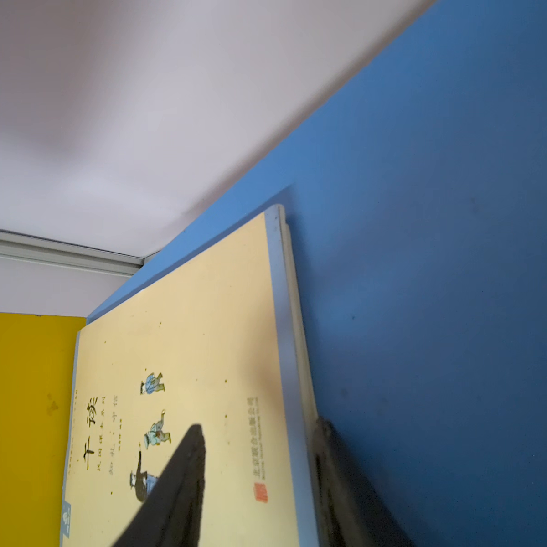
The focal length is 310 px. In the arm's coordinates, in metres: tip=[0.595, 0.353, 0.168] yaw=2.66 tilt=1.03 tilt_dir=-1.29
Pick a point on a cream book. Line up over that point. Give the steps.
Cream book: pixel (188, 341)
Going straight down, the gripper lands at: (280, 436)
Gap right in the image ≈ -0.064 m
Gap up in the image ≈ 0.028 m
Image right, in the arm's axes = (cos(yaw), sin(yaw)) = (cos(2.66), sin(2.66)) = (-0.886, 0.463)
Image up, in the arm's axes = (-sin(yaw), cos(yaw)) = (-0.463, -0.886)
Move = gap right × image right + gap up × image up = -0.064 × (-0.886, 0.463) + 0.028 × (-0.463, -0.886) = (0.044, -0.054) m
New position = tip + move = (0.595, 0.353) + (0.044, -0.054) = (0.639, 0.299) m
Distance to move = √(0.044² + (-0.054)²) = 0.070 m
Lined up already (within 0.02 m)? 0.070 ≥ 0.02, so no
